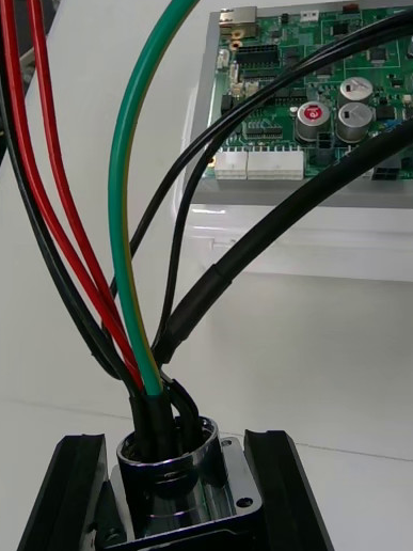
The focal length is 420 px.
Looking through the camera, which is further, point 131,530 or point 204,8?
point 204,8

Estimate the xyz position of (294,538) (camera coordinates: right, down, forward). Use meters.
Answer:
(0.015, 0.046, 0.075)

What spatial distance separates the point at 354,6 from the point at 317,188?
25.1 centimetres

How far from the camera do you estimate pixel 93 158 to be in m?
0.455

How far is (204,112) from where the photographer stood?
0.273m

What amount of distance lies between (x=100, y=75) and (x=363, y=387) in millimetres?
452

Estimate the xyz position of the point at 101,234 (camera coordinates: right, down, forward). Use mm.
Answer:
(-106, -42, 418)

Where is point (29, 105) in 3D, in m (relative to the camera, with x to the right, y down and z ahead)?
(-0.219, -0.211, 0.496)

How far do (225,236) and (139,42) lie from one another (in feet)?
1.196

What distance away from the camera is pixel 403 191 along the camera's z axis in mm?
224

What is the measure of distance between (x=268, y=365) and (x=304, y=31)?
0.249m

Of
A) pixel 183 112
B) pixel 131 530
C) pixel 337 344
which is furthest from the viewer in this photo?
pixel 183 112

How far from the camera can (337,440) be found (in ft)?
1.051

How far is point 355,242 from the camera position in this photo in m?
0.273

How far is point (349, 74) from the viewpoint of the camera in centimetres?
25.6

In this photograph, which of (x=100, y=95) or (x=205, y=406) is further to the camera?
(x=100, y=95)

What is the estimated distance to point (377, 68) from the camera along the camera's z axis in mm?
255

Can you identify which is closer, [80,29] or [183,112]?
[183,112]

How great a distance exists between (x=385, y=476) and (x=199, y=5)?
552mm

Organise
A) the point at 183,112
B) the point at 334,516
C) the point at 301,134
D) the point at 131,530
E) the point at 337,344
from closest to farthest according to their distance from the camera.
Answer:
the point at 131,530, the point at 301,134, the point at 334,516, the point at 337,344, the point at 183,112

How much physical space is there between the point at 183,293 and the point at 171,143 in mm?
172

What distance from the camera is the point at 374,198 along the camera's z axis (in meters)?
0.227

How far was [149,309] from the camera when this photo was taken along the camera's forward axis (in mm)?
380
